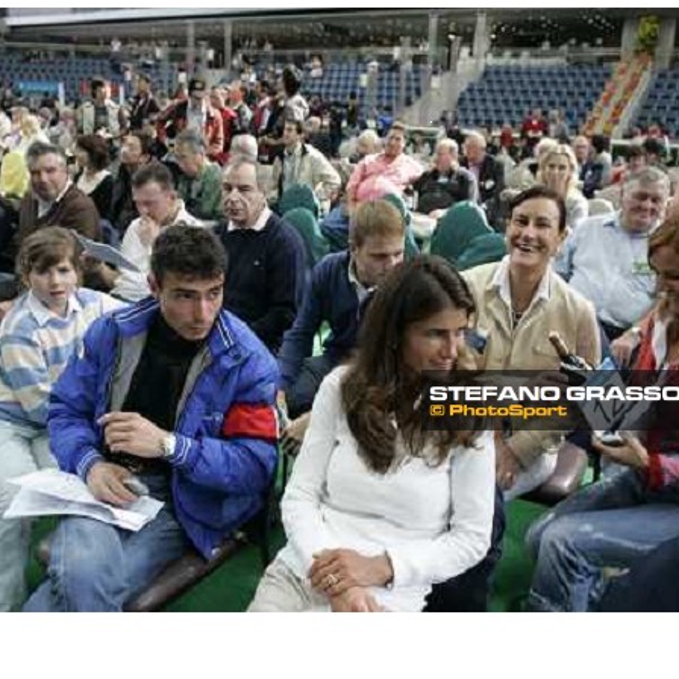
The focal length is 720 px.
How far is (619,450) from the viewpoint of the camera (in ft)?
4.59

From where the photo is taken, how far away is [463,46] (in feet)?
4.83

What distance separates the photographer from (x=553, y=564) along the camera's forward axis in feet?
5.28

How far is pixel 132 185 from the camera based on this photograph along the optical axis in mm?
2325

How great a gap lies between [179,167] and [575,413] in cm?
150

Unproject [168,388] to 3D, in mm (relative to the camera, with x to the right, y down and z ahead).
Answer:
(-367, 106, 1556)

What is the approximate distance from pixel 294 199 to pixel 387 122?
0.53 m

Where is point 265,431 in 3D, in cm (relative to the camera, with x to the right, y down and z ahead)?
(-16, 20, 159)

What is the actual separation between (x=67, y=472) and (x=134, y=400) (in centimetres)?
22

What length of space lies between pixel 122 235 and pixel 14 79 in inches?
23.0

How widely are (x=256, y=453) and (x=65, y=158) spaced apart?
5.26 ft

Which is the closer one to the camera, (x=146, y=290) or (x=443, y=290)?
(x=443, y=290)

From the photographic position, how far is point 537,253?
5.02 feet

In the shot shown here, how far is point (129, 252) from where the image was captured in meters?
2.08

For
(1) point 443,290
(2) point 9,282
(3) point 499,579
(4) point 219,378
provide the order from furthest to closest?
(2) point 9,282
(3) point 499,579
(4) point 219,378
(1) point 443,290

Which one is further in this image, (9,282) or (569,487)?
(9,282)

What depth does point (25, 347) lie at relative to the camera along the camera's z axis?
1.75 m

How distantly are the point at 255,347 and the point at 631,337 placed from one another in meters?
0.75

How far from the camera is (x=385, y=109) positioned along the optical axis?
176 centimetres

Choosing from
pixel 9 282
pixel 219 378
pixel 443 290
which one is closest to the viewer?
pixel 443 290

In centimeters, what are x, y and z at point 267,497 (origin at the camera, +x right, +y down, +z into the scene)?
(-17, 36, 168)

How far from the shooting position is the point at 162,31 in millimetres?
1549

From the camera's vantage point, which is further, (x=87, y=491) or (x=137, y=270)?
(x=137, y=270)
